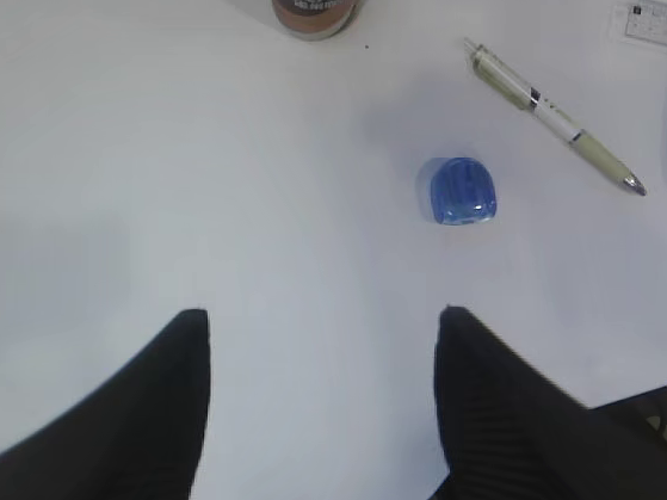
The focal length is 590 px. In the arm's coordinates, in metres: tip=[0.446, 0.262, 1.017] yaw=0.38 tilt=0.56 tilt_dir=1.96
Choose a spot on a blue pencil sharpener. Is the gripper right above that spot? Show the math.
Blue pencil sharpener: pixel (463, 199)
Where the gripper would land: (317, 322)
Offset right in the picture ≈ 0.087 m
Offset up in the picture ≈ 0.074 m
Picture right, in the arm's axes = (cos(yaw), sin(yaw)) = (cos(0.38), sin(0.38)) = (0.929, 0.371)
Picture up, in the arm's axes = (-sin(yaw), cos(yaw)) = (-0.371, 0.929)
Move = offset right × picture right + offset up × picture up = 0.087 × (0.929, 0.371) + 0.074 × (-0.371, 0.929) = (0.053, 0.101) m
Goal = tip + move = (0.446, 0.262) + (0.053, 0.101) = (0.499, 0.363) m
Distance to move = √(0.053² + 0.101²) = 0.114 m
Lined up (within 0.02 m)? 0.114 ≥ 0.02, so no
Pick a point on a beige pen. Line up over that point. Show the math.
Beige pen: pixel (491, 68)
Where the gripper would land: (317, 322)
Offset right in the picture ≈ 0.109 m
Offset up in the picture ≈ 0.161 m
Picture right, in the arm's axes = (cos(yaw), sin(yaw)) = (cos(0.38), sin(0.38)) = (0.929, 0.371)
Picture up, in the arm's axes = (-sin(yaw), cos(yaw)) = (-0.371, 0.929)
Move = offset right × picture right + offset up × picture up = 0.109 × (0.929, 0.371) + 0.161 × (-0.371, 0.929) = (0.042, 0.190) m
Goal = tip + move = (0.446, 0.262) + (0.042, 0.190) = (0.488, 0.452) m
Distance to move = √(0.042² + 0.190²) = 0.195 m
Already lined up (within 0.02 m)? 0.195 ≥ 0.02, so no
